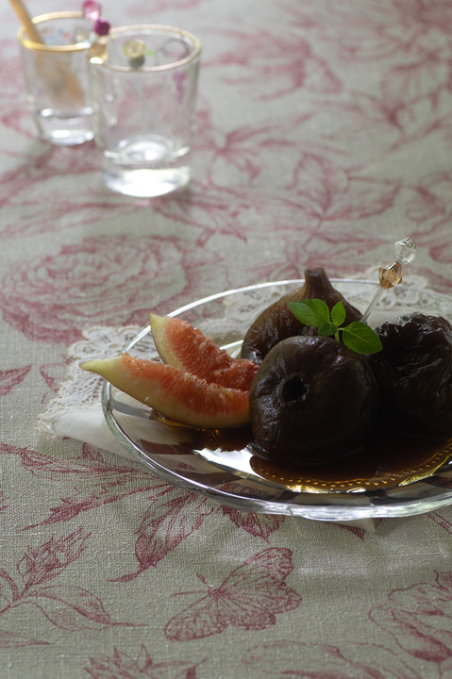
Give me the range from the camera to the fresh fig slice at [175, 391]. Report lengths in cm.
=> 42.9 cm
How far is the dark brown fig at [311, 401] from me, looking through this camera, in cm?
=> 40.1 cm
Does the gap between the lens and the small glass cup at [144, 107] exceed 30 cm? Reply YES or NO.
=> YES
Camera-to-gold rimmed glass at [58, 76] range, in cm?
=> 62.7 cm
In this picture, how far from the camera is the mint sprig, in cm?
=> 41.6 cm
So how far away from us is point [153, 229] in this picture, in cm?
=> 58.2 cm
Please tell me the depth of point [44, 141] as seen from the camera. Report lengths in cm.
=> 65.1 cm
